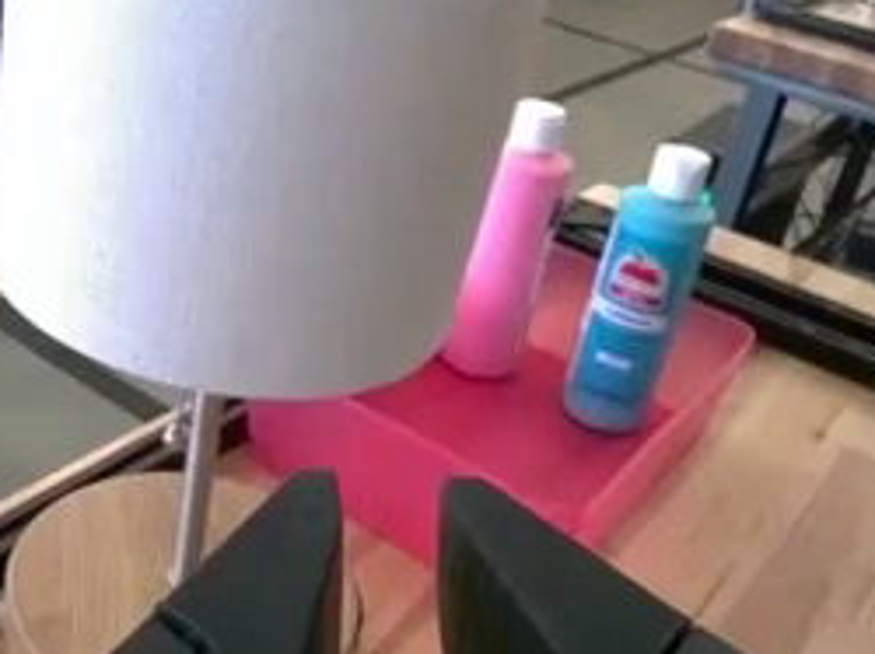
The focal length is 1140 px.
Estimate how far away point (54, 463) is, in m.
2.045
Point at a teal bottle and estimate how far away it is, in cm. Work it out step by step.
Location: (659, 232)
Endpoints: (598, 427), (687, 147)
Size in pixels = sqrt((687 - 598)**2 + (427 - 147)**2) = 294 px
Physical size ~ 16.3 cm
Depth = focal length * physical size / size in pixels = 1140 * 16.3 / 294 = 63.2 cm
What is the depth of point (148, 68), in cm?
27.9
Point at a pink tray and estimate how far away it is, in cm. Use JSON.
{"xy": [498, 424], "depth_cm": 64.8}
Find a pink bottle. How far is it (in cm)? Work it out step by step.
Location: (481, 351)
Endpoints: (473, 376), (556, 105)
Size in pixels = sqrt((556 - 473)**2 + (376 - 105)**2) = 283 px
Physical size ~ 16.6 cm
Depth = focal length * physical size / size in pixels = 1140 * 16.6 / 283 = 66.9 cm
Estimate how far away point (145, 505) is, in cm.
48.6
